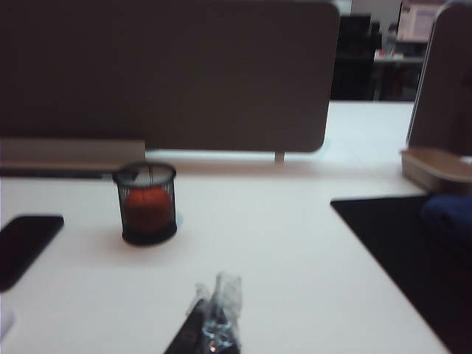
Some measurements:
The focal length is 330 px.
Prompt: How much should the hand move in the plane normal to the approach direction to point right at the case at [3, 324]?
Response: Left: 0.251 m, down: 0.244 m

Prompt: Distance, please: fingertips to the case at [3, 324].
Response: About 0.383 m

